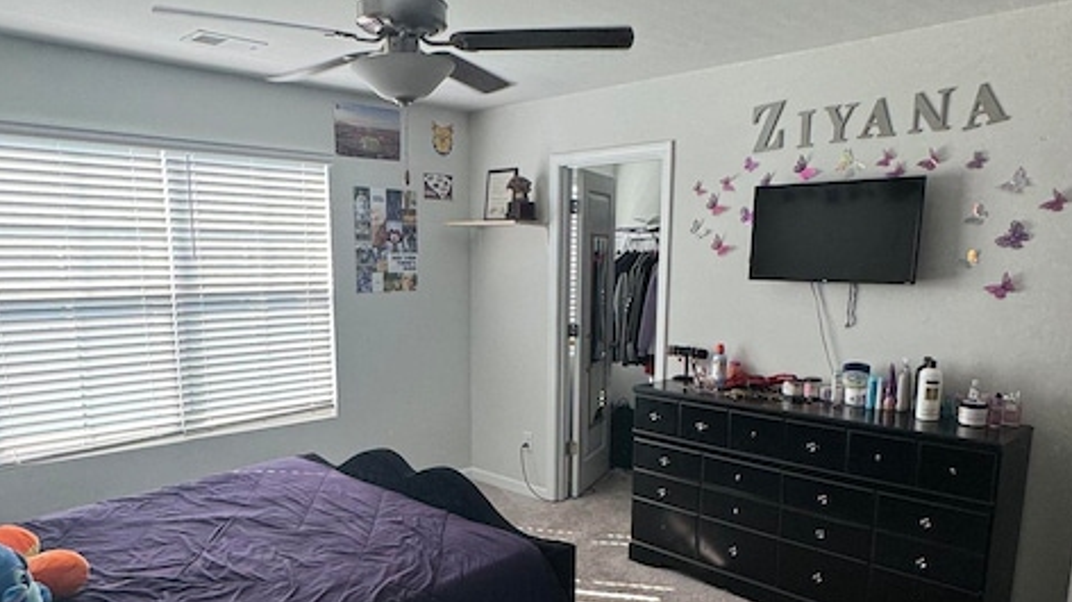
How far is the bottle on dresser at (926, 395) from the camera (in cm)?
306.8
